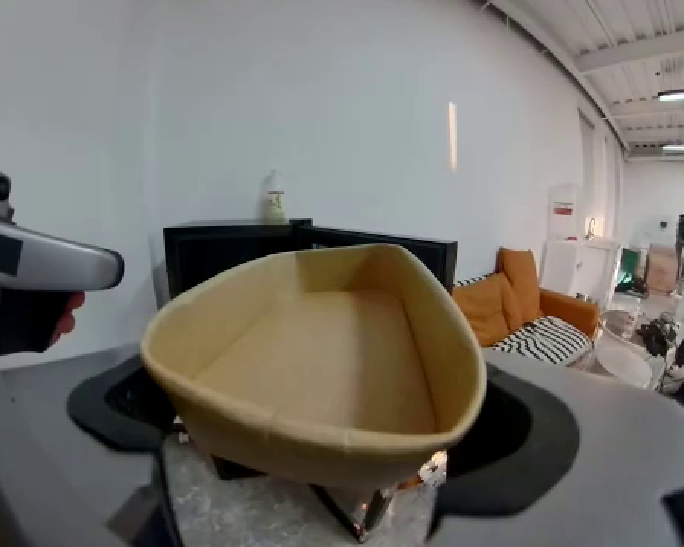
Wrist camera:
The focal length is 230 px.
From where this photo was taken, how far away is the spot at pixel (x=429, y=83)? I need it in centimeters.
Its depth is about 98.4 centimeters.

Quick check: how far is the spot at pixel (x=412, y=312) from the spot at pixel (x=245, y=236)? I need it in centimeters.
It's about 51.2 centimeters.

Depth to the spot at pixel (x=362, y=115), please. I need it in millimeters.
Its depth is about 907 millimeters.

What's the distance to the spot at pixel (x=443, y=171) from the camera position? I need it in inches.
Close to 45.3 inches.

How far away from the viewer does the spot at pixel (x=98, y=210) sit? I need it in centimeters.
51.1 centimeters.

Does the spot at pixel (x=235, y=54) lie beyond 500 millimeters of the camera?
yes

